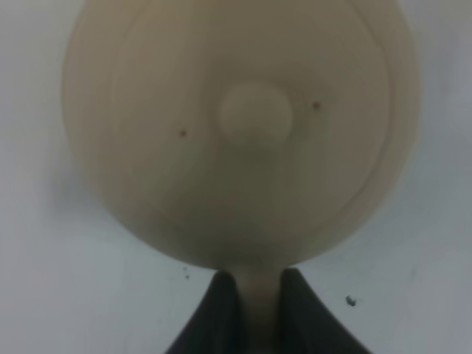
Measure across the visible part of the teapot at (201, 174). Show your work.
Actual size ≈ 11.0 cm
Edge pixels: (83, 174), (400, 174)
Apparent size = 400 − 83 = 317 px
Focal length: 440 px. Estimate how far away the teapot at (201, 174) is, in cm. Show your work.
Distance from the camera = focal length × actual size ÷ apparent size = 440 × 11.0 ÷ 317 = 15.3 cm
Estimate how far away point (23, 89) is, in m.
0.148
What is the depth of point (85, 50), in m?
0.143
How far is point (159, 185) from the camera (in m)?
0.148
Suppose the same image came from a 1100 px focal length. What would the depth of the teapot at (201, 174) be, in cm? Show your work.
Distance from the camera = focal length × actual size ÷ apparent size = 1100 × 11.0 ÷ 317 = 38.2 cm
